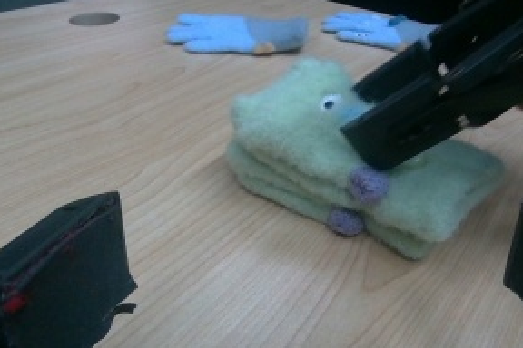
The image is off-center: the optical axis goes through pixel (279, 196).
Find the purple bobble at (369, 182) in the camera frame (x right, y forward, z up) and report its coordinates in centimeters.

(3.6, 15.8, 0.6)

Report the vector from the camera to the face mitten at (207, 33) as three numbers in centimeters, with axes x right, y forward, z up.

(-6.6, 36.2, 15.0)

